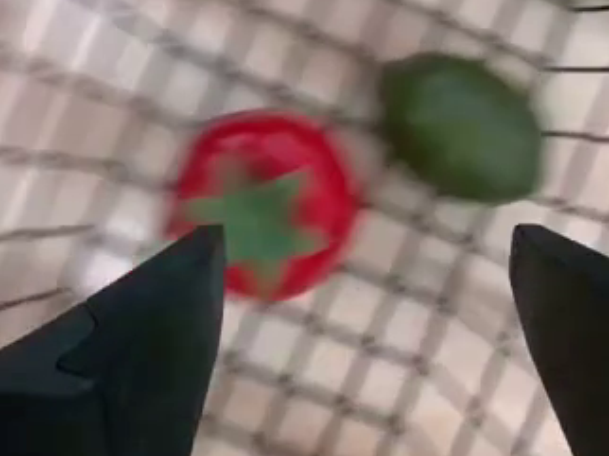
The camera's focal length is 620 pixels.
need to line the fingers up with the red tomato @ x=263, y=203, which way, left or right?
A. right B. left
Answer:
B
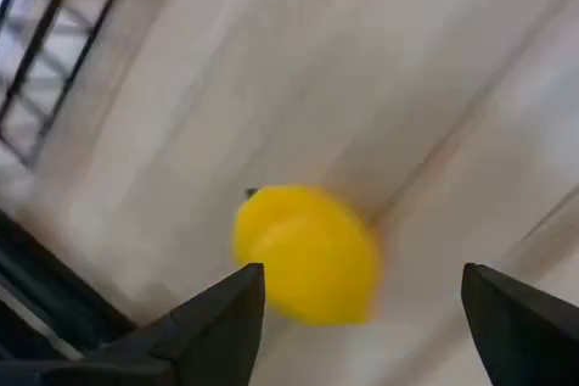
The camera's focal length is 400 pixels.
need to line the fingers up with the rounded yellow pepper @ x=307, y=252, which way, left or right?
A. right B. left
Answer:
B
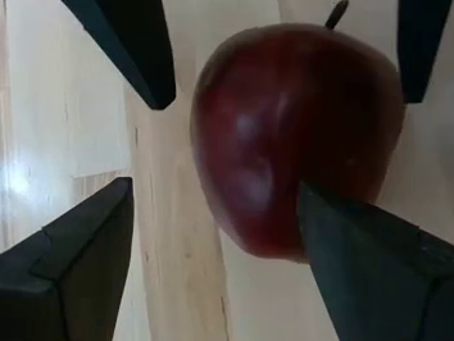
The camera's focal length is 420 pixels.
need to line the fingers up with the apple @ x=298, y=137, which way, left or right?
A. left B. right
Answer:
B
